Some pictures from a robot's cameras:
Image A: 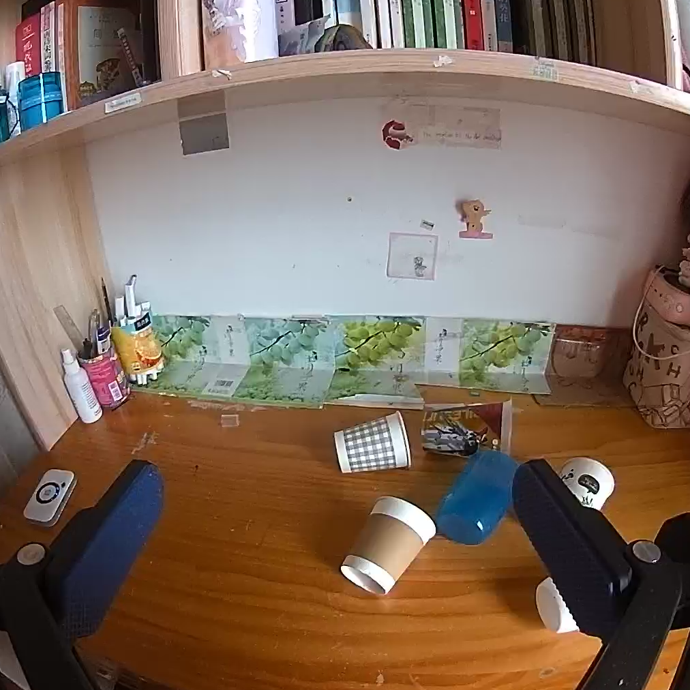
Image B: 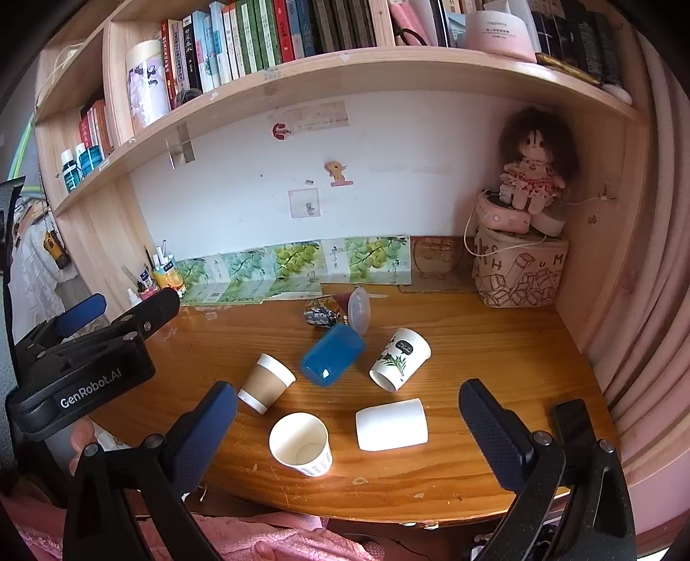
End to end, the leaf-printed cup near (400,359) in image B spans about 10.4 cm.
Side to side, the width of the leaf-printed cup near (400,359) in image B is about 6.1 cm.
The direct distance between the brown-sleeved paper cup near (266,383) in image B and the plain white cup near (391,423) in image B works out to 19.9 cm.
